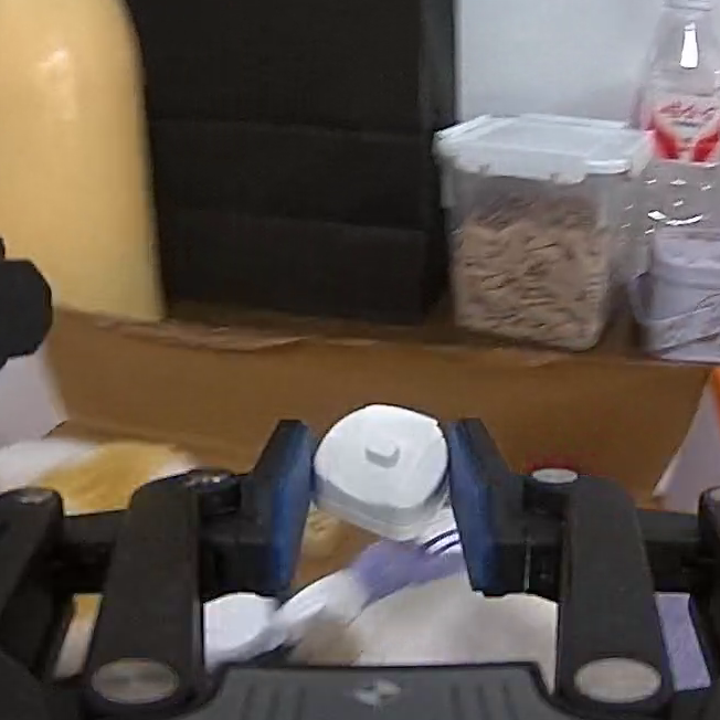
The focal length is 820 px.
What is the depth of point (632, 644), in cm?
6.1
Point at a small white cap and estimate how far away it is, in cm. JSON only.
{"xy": [381, 458], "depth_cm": 14.4}
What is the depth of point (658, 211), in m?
0.533
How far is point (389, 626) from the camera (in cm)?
22.2
